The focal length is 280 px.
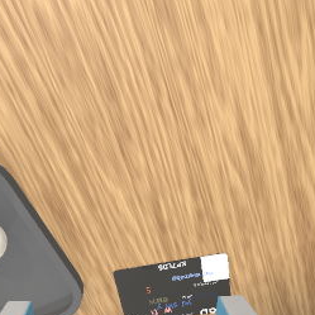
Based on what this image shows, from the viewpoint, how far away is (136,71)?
17.5 centimetres

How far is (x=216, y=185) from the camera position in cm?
19.4

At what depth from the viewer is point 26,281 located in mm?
188

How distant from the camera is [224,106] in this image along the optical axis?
18.5 cm

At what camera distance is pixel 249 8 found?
176mm

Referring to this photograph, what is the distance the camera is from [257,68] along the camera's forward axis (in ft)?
0.60

